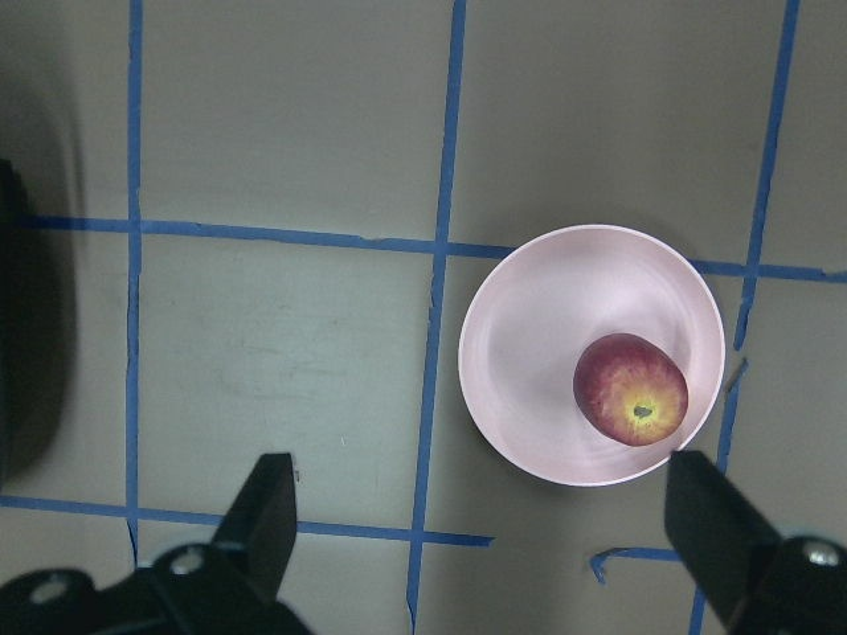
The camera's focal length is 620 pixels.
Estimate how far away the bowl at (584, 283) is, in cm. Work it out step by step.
Physical size ≈ 17.9 cm
Opposite edges: (458, 355), (724, 355)
Size in the image = 724 - 458 = 266 px
Distance = focal length * physical size / size in the image = 620 * 17.9 / 266 = 41.7 cm
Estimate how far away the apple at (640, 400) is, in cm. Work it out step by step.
Physical size ≈ 7.3 cm
Opposite edges: (587, 347), (671, 432)
Size in the image = sqrt((671 - 587)^2 + (432 - 347)^2) = 120 px
Distance = focal length * physical size / size in the image = 620 * 7.3 / 120 = 37.7 cm
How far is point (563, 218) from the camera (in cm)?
42.6
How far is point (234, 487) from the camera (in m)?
0.47
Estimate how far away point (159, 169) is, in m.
0.42
